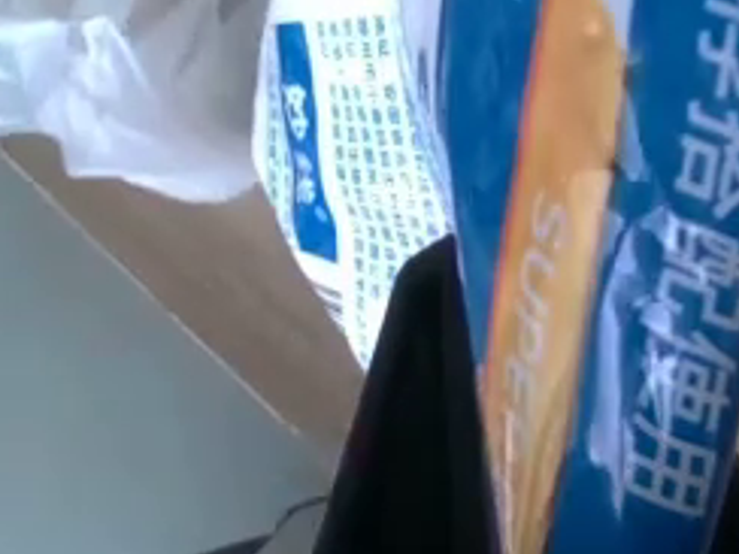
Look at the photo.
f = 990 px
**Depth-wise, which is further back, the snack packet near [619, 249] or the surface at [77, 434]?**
The more distant is the surface at [77, 434].

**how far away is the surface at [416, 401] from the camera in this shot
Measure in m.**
0.090 m or so.

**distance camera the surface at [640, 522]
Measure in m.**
I'd say 0.059 m.

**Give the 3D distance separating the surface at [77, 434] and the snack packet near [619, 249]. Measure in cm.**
Roughly 141.9 cm.

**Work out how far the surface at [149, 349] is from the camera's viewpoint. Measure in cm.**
The depth is 139.3 cm.

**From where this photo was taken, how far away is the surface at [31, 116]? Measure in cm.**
Depth: 38.5 cm.

